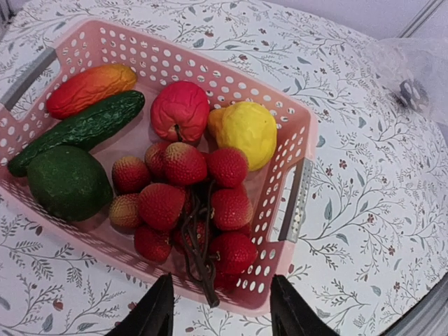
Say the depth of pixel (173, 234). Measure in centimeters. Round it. 20 centimeters
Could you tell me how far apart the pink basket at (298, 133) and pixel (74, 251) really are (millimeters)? 267 millimeters
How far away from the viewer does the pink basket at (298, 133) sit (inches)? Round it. 10 inches
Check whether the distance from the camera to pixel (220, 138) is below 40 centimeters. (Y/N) Y
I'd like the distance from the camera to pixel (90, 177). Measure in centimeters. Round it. 18 centimeters
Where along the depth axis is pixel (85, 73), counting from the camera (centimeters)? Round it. 22 centimeters
